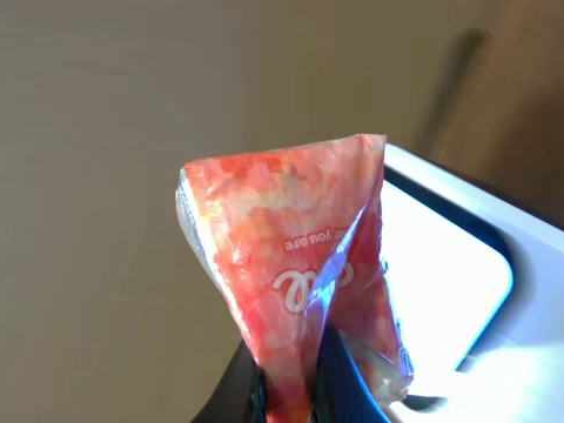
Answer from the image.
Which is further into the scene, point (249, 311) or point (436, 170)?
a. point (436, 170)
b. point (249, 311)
a.
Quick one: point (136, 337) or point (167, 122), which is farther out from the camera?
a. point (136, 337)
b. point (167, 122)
a.
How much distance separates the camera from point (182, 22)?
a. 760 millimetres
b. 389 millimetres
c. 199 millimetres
c.
